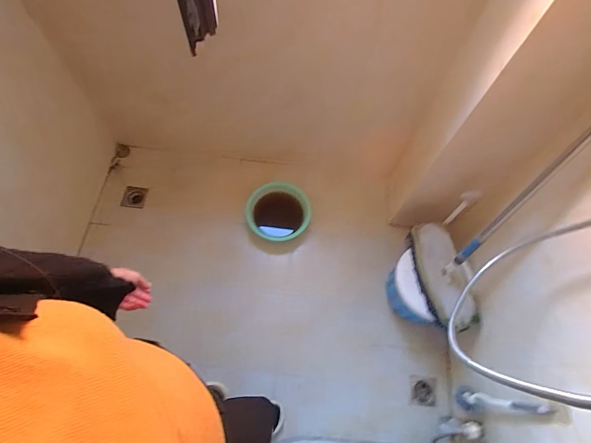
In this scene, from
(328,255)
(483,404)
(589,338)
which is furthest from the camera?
(328,255)

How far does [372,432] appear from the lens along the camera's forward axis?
1.298 metres

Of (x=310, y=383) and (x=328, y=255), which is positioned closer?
(x=310, y=383)

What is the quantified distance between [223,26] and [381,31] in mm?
514

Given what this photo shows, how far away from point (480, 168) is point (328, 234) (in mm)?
665

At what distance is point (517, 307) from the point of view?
107.1 cm

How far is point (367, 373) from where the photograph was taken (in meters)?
1.420

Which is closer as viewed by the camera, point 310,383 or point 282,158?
point 310,383

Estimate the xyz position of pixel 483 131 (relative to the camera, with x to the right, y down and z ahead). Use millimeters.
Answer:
(594, -283, 1119)

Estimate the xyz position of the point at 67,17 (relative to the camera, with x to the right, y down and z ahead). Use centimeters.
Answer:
(-75.2, -67.2, 116.6)

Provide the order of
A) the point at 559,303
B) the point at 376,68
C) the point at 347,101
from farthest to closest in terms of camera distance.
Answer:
the point at 347,101, the point at 376,68, the point at 559,303

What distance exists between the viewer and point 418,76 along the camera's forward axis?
129.0cm

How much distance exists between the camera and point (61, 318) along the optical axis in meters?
0.297

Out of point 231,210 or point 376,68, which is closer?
point 376,68

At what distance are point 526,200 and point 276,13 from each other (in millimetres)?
906

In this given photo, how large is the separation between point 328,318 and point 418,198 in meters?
0.628

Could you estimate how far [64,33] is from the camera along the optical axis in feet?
4.001

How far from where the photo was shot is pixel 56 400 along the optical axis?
9.24 inches

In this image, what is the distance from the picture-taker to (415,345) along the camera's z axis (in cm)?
145.8

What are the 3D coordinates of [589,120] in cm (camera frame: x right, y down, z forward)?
(75.5, -26.0, 90.9)

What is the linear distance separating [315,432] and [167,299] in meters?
0.761

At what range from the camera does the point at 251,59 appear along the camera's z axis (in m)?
1.291

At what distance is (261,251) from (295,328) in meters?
0.354
